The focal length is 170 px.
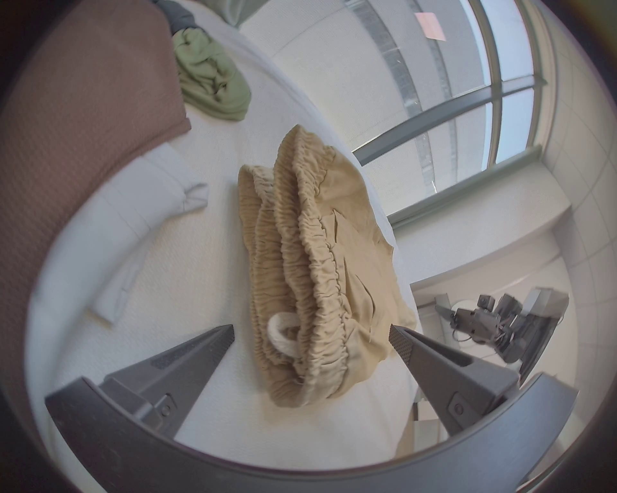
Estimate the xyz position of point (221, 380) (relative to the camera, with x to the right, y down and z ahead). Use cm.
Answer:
(-4.1, 6.4, 6.0)

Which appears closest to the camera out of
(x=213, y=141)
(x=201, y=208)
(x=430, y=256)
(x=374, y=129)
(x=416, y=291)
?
(x=201, y=208)

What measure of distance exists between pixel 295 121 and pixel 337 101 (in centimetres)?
102.8

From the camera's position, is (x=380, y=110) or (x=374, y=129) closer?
(x=380, y=110)

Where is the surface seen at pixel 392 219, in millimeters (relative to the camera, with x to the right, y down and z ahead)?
(1040, -342, 1902)

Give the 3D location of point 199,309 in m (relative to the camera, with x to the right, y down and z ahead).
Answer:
(-0.052, 0.030, 0.069)

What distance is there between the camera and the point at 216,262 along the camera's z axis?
3.39 inches

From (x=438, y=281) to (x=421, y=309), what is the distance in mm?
467

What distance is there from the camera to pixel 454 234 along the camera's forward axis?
5.040ft

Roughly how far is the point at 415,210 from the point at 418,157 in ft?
2.12

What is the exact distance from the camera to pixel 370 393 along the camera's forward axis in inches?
6.02

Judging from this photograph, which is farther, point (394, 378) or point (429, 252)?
point (429, 252)

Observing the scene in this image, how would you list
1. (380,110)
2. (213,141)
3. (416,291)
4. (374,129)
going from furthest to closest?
(416,291) → (374,129) → (380,110) → (213,141)

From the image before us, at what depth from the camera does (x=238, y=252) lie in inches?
3.95

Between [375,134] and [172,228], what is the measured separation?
63.15 inches

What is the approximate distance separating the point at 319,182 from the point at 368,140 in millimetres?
1533

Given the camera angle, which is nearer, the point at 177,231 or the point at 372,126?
the point at 177,231

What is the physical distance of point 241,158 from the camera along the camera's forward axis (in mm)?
132

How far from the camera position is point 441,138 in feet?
3.63

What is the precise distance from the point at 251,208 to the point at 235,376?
99 mm

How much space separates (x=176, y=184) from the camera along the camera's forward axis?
6.6 cm

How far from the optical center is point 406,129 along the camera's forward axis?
1.06 metres

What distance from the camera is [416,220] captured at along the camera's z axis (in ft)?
6.05
